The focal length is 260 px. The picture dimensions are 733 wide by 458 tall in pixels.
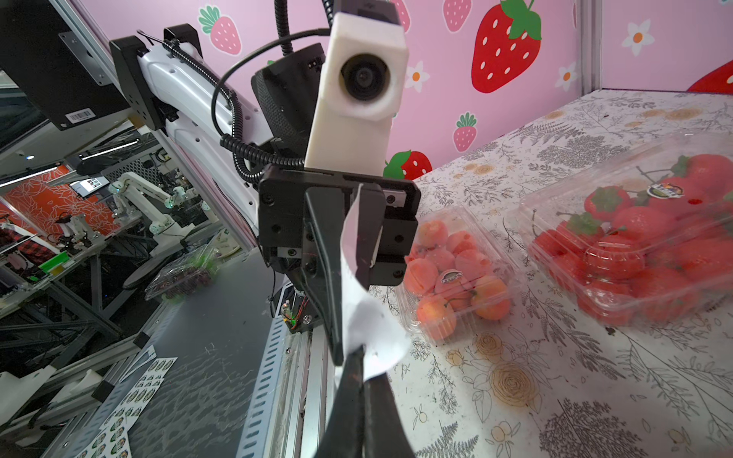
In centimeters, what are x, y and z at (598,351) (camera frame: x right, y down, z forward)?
(21.8, 10.9, 23.6)

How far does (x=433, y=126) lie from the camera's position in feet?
2.314

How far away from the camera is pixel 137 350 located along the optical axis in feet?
1.979

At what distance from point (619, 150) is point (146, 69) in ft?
2.359

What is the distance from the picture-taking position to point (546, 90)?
692 mm

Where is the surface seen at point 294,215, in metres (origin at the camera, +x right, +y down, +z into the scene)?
(-0.041, -0.005, 0.158)

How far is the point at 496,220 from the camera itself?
0.432 m

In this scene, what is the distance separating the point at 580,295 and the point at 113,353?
0.908 m

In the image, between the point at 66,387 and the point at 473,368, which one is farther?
the point at 66,387

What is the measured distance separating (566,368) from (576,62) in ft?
2.541

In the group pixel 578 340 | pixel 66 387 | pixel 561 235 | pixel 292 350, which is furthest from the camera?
pixel 66 387

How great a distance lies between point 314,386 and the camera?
337 millimetres

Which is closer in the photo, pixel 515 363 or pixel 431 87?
pixel 515 363

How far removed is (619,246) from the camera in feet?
0.775

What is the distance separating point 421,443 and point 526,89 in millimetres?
792

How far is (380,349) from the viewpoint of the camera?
0.081 metres

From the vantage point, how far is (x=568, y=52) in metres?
0.659
